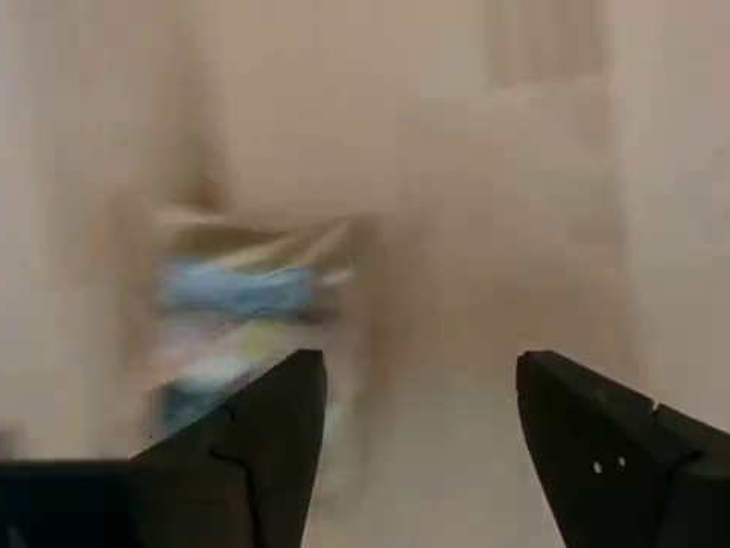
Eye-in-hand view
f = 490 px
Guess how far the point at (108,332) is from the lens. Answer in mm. Roughly 127mm.
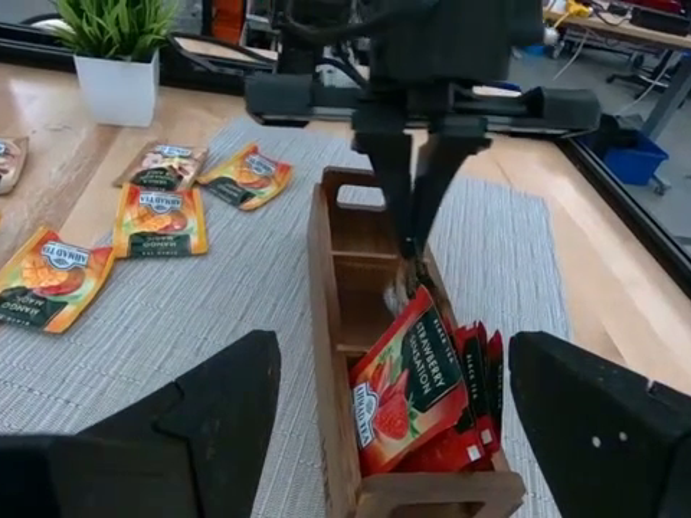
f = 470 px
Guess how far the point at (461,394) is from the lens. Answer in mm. Roughly 178mm.
